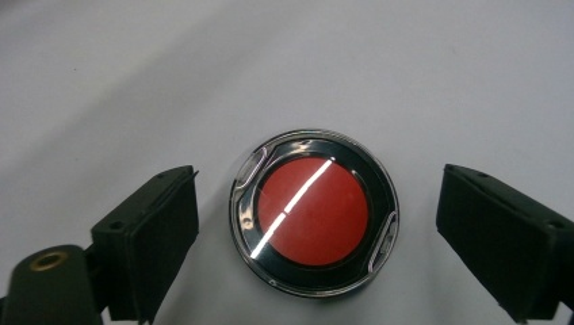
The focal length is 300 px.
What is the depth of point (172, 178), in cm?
8.1
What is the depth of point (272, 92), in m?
0.134
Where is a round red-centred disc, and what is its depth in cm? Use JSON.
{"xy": [312, 203], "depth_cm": 10.8}
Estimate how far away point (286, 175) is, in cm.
11.1
